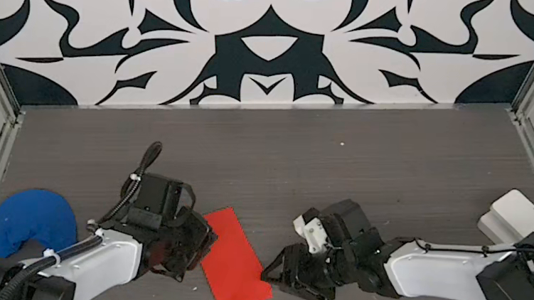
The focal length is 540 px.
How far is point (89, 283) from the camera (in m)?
0.58
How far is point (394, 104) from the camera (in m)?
1.30
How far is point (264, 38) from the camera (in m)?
1.15
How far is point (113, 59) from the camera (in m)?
1.16
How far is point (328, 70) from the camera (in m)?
1.22
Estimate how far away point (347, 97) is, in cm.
128.0
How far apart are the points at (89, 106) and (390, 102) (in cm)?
72.3
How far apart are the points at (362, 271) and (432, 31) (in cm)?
63.9
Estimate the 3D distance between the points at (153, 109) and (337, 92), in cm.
43.3
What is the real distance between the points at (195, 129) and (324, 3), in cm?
41.1
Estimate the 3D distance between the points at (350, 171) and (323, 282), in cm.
36.4
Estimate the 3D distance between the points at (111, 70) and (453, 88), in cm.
78.5
